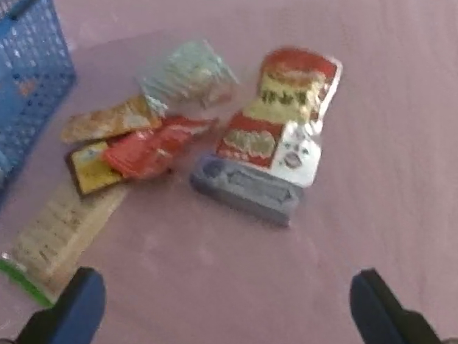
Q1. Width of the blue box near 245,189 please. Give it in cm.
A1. ~3.2 cm

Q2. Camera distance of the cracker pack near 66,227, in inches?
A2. ~10.4 in

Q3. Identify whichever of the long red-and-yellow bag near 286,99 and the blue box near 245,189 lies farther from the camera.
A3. the long red-and-yellow bag

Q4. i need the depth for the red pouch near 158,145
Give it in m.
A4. ~0.295 m

